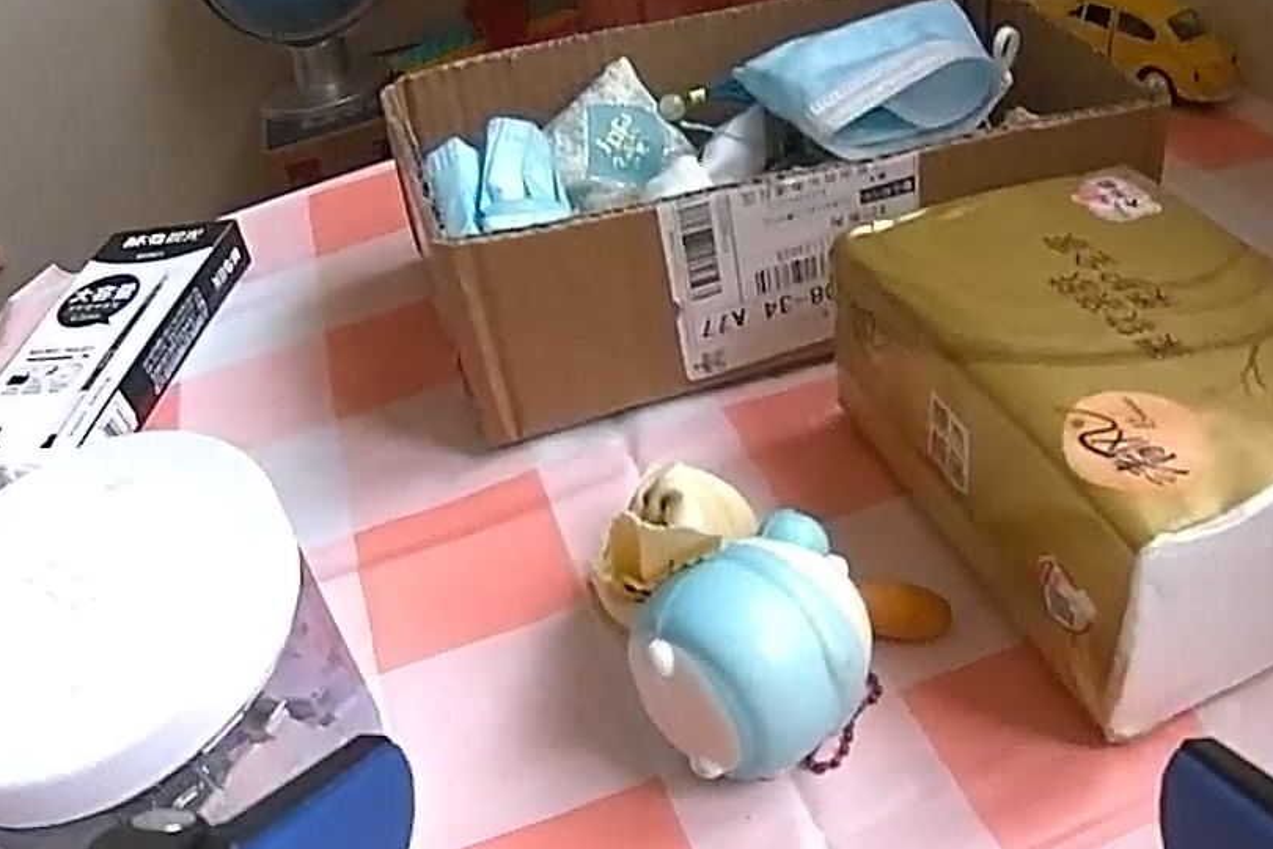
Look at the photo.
Q: A vertical line starts at the photo's centre and slides sideways. To reach a side edge without ever crossing the yellow toy car, which way should it slide, left or right?
A: left
Q: For a time-of-flight sensor at the lens, would the light blue round plush toy or the yellow toy car return its echo earlier? Answer the yellow toy car or the light blue round plush toy.
A: the light blue round plush toy
Q: In a nearest-first ordering of the light blue round plush toy and the yellow toy car by distance from the camera, would placing the yellow toy car second be wrong or correct?
A: correct
Q: If a person described the yellow toy car as being to the left of the light blue round plush toy here, did they make an error?
A: yes
Q: In a NumPy image array indexed as img[row, col] with row 0 at the top, is the row index of the yellow toy car larger than that of the light blue round plush toy?
A: no
Q: Plotting raw top-origin pixel (x, y) centers on a standard y-up chart, which point sits nearer the chart's top, the light blue round plush toy or the yellow toy car?
A: the light blue round plush toy
